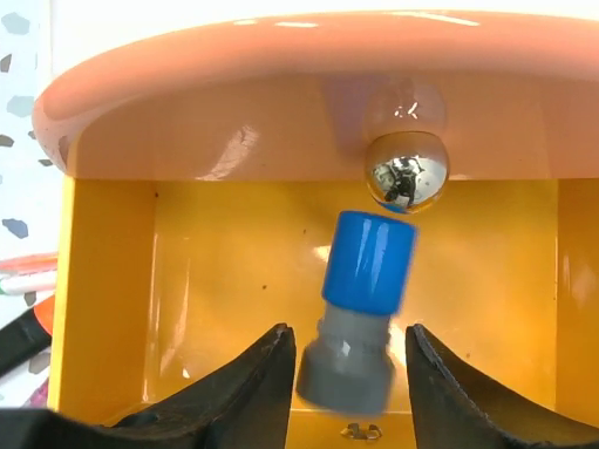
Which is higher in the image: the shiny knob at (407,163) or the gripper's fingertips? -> the shiny knob at (407,163)
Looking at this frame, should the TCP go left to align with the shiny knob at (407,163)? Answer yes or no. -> no
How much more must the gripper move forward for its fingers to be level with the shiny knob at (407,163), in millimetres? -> 19
